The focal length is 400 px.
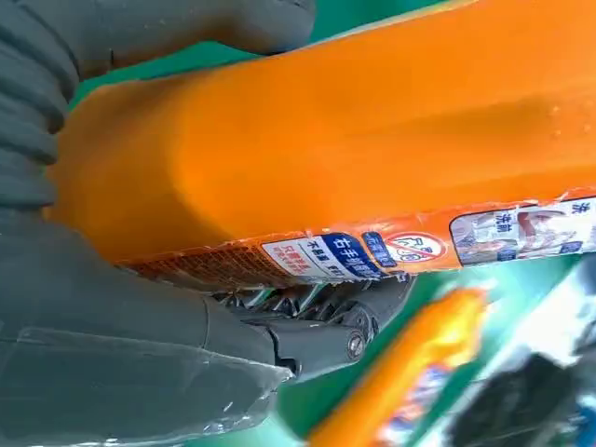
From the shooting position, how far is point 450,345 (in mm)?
428

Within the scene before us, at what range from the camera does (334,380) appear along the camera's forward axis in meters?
0.45

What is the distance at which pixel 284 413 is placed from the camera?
1.403ft

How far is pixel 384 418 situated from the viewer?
421 mm

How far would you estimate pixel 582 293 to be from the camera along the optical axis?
851 mm

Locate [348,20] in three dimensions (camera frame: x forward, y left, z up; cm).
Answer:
(26.7, -3.4, 13.5)

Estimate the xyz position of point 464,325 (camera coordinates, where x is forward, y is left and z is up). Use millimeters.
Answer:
(436, -186, -114)

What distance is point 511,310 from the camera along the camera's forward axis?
65.1 cm

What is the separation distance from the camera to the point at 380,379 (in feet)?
1.44

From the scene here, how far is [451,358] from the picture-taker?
0.43m

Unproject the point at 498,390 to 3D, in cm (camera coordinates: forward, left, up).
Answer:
(70.5, -36.8, -30.7)

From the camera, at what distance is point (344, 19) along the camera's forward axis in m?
0.27
